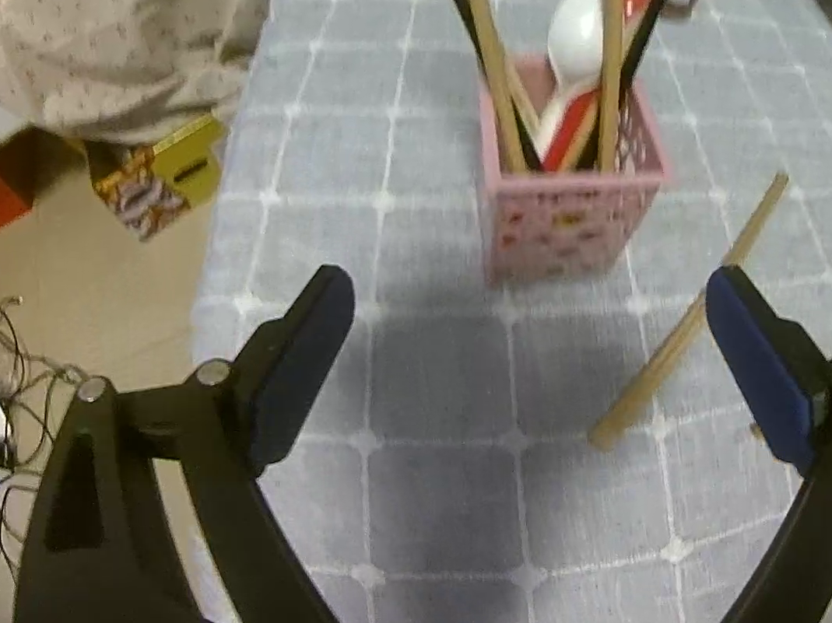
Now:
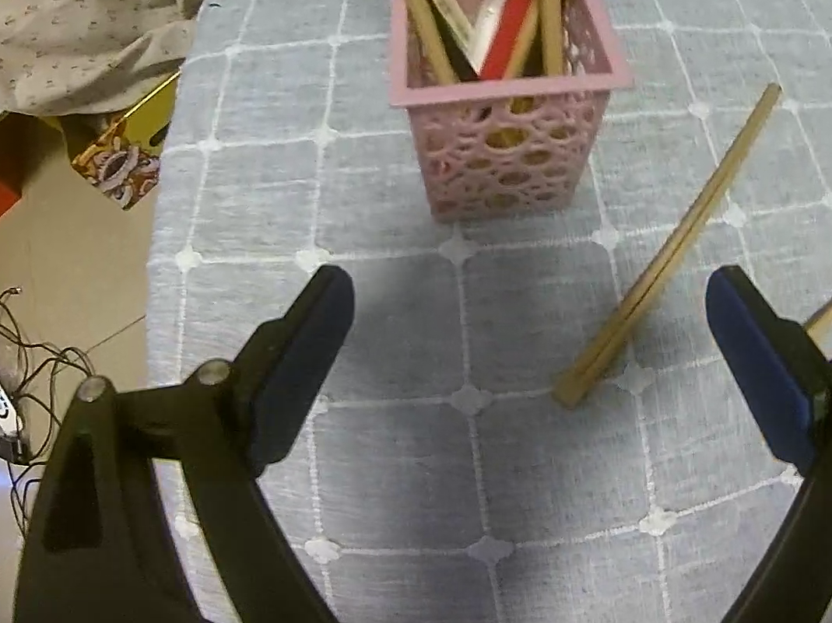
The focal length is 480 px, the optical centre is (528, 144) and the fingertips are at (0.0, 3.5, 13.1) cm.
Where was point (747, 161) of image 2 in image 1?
[758, 242]
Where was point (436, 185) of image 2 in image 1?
[500, 257]
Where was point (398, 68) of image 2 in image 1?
[490, 158]
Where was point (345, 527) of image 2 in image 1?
[393, 555]
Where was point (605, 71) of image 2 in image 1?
[655, 170]
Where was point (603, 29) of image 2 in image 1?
[654, 133]
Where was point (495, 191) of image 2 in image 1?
[547, 263]
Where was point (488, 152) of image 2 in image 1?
[550, 232]
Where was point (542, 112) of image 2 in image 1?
[601, 202]
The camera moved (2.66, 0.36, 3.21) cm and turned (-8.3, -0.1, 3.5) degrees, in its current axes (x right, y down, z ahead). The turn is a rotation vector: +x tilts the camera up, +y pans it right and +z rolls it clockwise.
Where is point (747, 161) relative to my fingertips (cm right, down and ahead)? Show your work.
Same point in image 1: (758, 242)
Lens distortion: too large to triangulate
Estimated depth ≈ 25.3 cm
Right of the camera ≈ 12.5 cm
Down from the camera ≈ 1.0 cm
From the fingertips = (right, down, depth) - fingertips = (12.5, 1.0, 25.3) - (0.0, 3.5, 13.1) = (12.5, -2.5, 12.2) cm
Between the fingers? no
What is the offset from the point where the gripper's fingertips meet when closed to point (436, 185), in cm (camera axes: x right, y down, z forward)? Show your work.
Same point in image 1: (500, 257)
Lens distortion: small
Corrected for the turn = (500, 257) rotated by (8.3, 0.1, -3.5) degrees = (506, 187)
Disparity in x = 506 - 436 = 70 px
Pixels from centre = 506 - 528 = -22 px
Depth = (focal length × move right - pixels from centre × move ahead) / disparity = (480 × 2.66 - (-22) × 3.21) / 70 = (1276.8 - (-70.62)) / 70 = 1347.42 / 70 = 19.2 cm
Right of the camera = (x - centre x) × depth / focal length = (436 - 528) × 19.2 / 480 = -3.7 cm
Down from the camera = (y - centre y) × depth / focal length = (185 - 144) × 19.2 / 480 = 1.6 cm
From the fingertips = (right, down, depth) - fingertips = (-3.7, 1.6, 19.2) - (0.0, 3.5, 13.1) = (-3.7, -1.9, 6.1) cm
Between the fingers? no
